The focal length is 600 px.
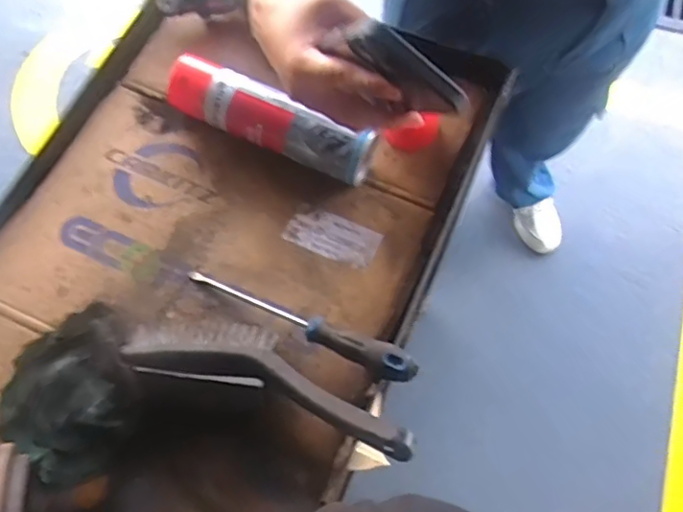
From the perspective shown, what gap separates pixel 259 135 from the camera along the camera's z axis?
0.65 m

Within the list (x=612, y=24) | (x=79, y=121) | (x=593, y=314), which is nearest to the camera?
(x=79, y=121)

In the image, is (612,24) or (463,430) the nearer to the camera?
(612,24)

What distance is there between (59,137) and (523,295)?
1.18 meters

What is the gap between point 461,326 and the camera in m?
1.58

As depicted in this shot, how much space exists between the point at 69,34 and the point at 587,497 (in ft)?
6.29

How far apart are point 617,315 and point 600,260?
0.463ft

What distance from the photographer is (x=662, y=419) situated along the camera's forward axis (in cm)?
139.3

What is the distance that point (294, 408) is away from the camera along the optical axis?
57.4cm

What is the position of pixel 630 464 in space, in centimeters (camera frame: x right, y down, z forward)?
(69.0, 49.8, 142.1)

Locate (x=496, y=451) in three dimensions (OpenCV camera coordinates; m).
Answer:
(0.408, 0.515, 1.569)

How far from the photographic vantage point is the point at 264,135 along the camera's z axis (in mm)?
651

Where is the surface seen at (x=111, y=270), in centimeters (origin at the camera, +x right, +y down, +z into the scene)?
(-24.6, 1.6, 63.8)

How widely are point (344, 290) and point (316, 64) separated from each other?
26.8 centimetres

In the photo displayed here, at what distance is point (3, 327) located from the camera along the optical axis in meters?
0.61

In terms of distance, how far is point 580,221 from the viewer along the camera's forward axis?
1.47 metres

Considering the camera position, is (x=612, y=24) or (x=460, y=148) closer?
(x=460, y=148)

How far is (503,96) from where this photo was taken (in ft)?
2.23

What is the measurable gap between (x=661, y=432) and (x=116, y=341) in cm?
131.1

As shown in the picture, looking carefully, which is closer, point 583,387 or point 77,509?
point 77,509

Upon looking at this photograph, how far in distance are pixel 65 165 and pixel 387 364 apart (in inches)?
17.35

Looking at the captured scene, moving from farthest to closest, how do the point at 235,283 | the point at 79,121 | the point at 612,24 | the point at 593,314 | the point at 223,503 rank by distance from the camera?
the point at 593,314 → the point at 612,24 → the point at 79,121 → the point at 235,283 → the point at 223,503

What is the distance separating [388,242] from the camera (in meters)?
0.65
